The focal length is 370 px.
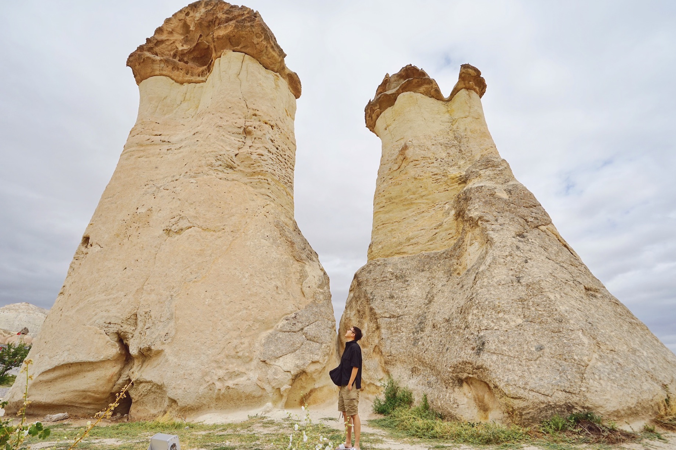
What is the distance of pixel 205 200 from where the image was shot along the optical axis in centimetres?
744

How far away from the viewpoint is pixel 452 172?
9518mm

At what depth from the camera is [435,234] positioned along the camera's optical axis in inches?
342

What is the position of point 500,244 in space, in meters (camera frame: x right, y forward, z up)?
(2.82, 6.49, -0.33)

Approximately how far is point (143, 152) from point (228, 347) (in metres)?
5.30

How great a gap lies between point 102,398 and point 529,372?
661cm

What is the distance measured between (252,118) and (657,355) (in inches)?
341

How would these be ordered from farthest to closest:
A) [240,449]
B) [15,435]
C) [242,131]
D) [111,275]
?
[242,131] > [111,275] > [240,449] > [15,435]

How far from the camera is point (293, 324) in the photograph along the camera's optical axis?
6722 mm

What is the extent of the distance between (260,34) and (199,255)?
6015 mm

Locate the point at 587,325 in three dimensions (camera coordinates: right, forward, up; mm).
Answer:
(3439, 5170, -1389)

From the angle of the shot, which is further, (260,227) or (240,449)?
(260,227)

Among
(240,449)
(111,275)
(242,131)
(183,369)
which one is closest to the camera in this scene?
(240,449)

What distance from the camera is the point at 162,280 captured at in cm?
659

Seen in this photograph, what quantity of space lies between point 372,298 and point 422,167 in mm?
3927

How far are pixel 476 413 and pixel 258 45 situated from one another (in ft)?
30.3

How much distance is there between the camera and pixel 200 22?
33.5 feet

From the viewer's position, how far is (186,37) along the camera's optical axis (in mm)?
10606

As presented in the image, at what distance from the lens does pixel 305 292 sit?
7448 millimetres

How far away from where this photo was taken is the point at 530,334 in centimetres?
516

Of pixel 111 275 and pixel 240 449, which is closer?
pixel 240 449

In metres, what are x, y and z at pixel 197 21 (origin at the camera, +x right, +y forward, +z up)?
(-3.86, 10.18, 5.61)

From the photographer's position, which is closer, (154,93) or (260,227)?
(260,227)
